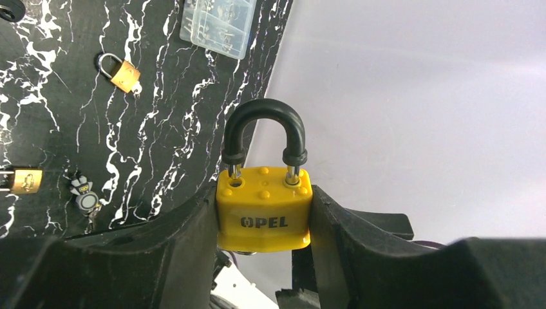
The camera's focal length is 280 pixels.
The distance between the lens and the yellow padlock at (264, 194) is 12.1 cm.
The physical width of the yellow padlock at (264, 194) comes out to 4.2 cm.
Between the black shackle at (262, 109) and the brass padlock at (23, 177), the one that comes first in depth is the black shackle.
The brass padlock at (23, 177) lies at a distance from the yellow padlock at (264, 194) of about 34.8 cm.
